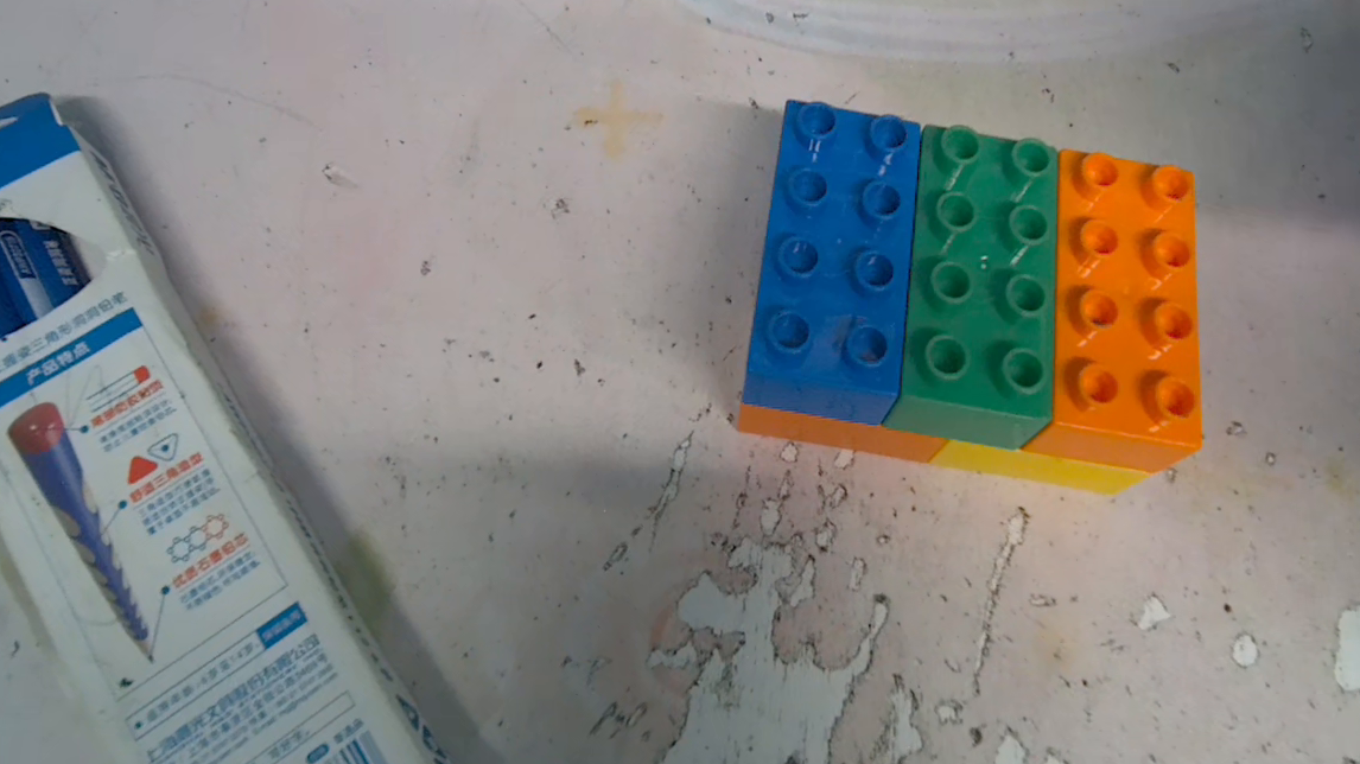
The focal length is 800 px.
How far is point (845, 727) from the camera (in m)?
0.180
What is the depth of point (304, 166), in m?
0.213
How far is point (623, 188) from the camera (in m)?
0.217
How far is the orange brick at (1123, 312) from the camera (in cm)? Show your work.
Actual size: about 3.0 cm
Edge pixels: (1057, 304), (1196, 322)
Apparent size = sqrt((1196 - 1057)^2 + (322 - 304)^2) = 140 px
Depth = focal length * actual size / apparent size = 800 * 3.0 / 140 = 17.1 cm
